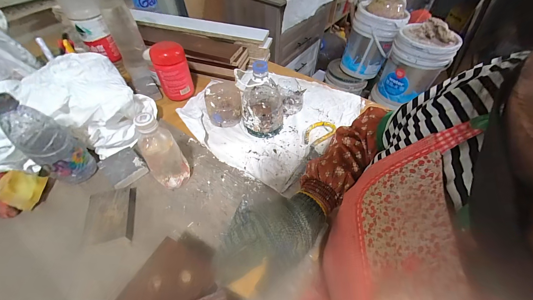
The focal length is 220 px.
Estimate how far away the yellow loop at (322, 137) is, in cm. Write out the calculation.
Edge pixels: (303, 142), (334, 124)
Real size ≈ 8.8 cm
Apparent size = sqrt((334 - 303)^2 + (142 - 124)^2) = 36 px
Depth = focal length * real size / apparent size = 220 * 8.8 / 36 = 53.8 cm
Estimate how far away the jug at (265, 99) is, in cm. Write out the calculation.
Edge pixels: (260, 60), (264, 138)
Real size ≈ 17.8 cm
Apparent size = sqrt((264 - 260)^2 + (138 - 60)^2) = 78 px
Depth = focal length * real size / apparent size = 220 * 17.8 / 78 = 50.2 cm
